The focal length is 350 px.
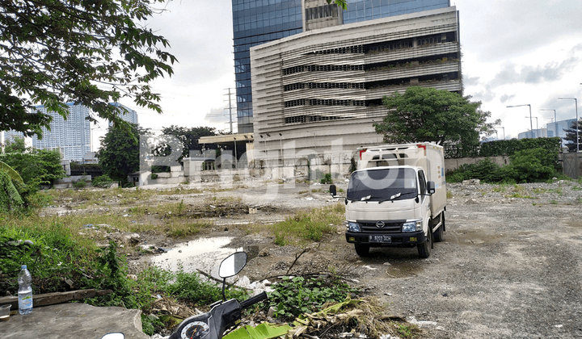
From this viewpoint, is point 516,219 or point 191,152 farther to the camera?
point 191,152

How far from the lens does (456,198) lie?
20.2 metres

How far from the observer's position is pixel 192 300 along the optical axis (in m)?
5.36

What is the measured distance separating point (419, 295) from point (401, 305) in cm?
54

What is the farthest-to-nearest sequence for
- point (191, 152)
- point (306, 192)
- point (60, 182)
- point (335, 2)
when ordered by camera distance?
1. point (191, 152)
2. point (60, 182)
3. point (306, 192)
4. point (335, 2)

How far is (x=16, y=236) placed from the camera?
537 centimetres

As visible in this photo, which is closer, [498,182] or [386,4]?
[498,182]

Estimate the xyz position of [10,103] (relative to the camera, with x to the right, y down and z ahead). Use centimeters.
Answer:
(-445, -105, 558)

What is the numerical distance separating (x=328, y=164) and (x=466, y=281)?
44.2 meters

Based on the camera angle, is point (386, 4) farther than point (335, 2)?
Yes

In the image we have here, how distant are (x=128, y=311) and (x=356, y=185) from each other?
5421mm

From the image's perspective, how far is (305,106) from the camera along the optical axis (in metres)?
57.4

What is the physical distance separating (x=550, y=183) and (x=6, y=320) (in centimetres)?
2954

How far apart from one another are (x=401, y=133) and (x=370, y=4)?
36.3 meters

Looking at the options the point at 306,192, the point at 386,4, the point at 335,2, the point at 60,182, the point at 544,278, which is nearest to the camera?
the point at 335,2

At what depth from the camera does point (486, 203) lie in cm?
1738

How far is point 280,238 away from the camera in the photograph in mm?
9891

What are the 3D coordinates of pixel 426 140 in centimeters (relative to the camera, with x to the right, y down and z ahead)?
(1271, -277, 3300)

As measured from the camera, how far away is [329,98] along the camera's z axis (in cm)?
5544

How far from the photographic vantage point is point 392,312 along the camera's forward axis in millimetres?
5008

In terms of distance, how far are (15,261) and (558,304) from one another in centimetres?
753

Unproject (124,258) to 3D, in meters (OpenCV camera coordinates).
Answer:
(-2.57, 1.37, 5.41)

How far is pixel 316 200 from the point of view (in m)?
21.6
